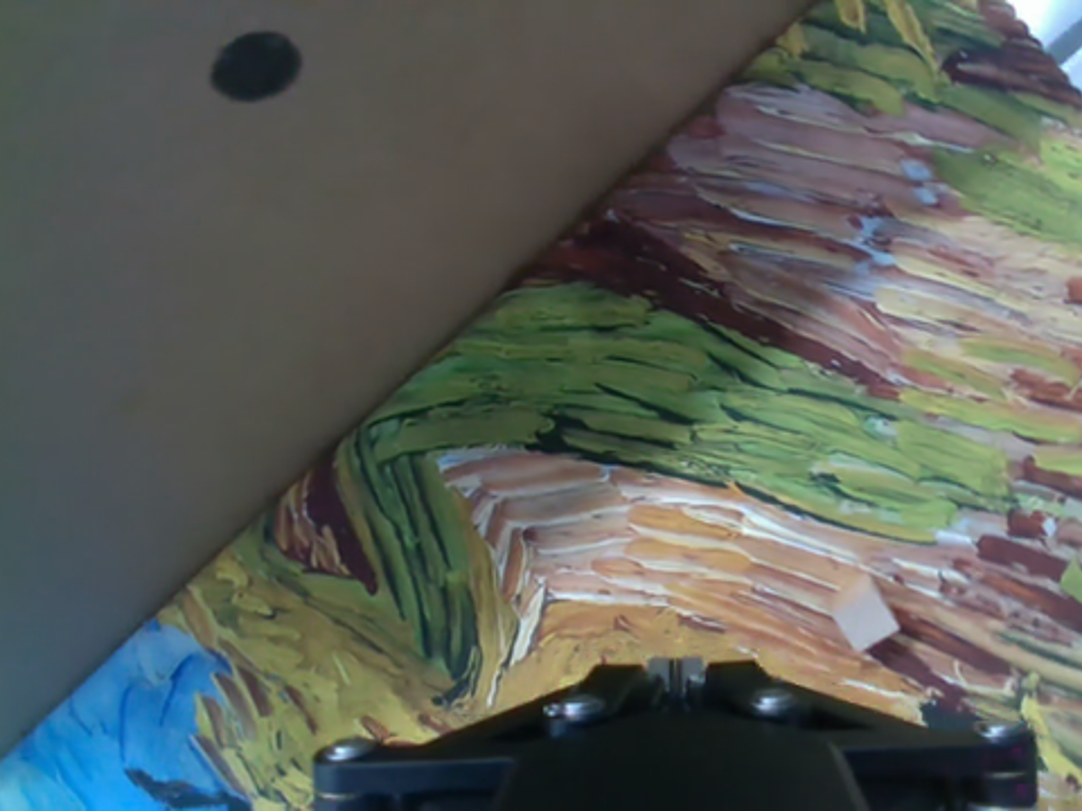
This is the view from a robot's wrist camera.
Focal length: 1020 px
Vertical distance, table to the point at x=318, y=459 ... 0.000 meters.
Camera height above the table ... 0.396 meters.
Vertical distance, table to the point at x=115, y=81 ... 0.150 meters.
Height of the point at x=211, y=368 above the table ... 0.070 meters.
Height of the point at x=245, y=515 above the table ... 0.000 meters.
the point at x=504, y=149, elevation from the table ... 0.050 meters.
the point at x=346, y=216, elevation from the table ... 0.074 meters.
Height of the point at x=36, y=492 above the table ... 0.084 meters.
